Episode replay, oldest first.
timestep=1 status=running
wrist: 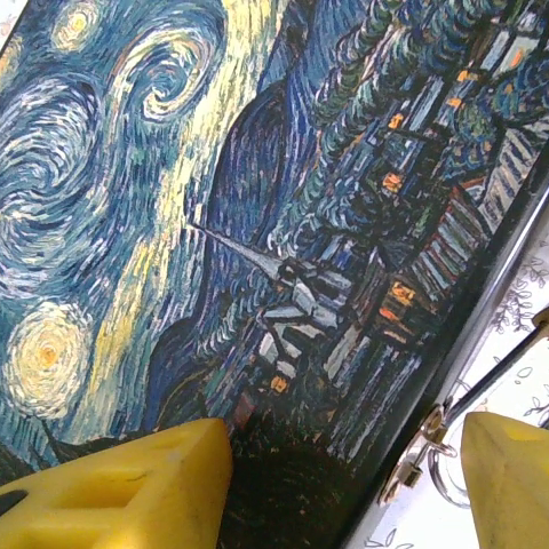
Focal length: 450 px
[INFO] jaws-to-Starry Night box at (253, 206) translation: 2.1 cm left, then 4.1 cm up, then 3.0 cm forward.
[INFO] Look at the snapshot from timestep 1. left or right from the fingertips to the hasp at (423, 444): Right.
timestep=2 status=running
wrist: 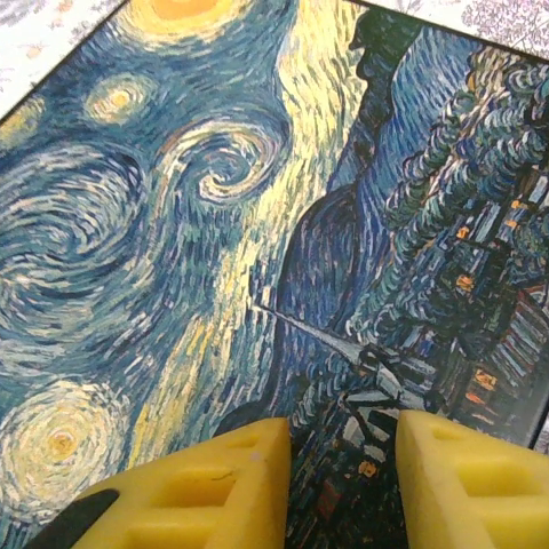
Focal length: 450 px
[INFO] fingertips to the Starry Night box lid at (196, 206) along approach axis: 5.0 cm.
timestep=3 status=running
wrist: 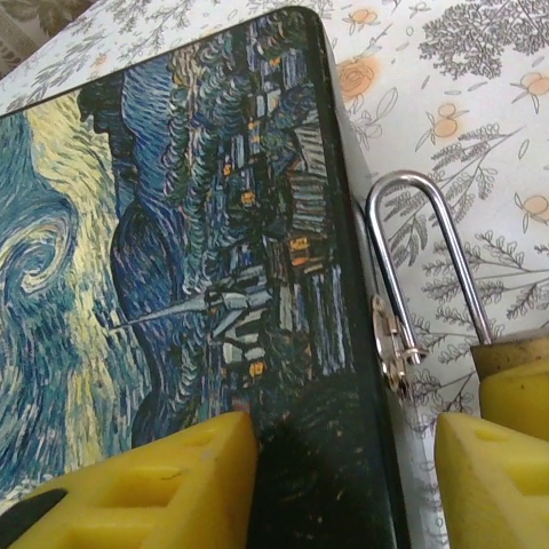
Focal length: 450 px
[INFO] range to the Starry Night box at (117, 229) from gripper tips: 9.2 cm.
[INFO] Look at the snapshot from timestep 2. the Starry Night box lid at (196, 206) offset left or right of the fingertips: 4.1 cm left.
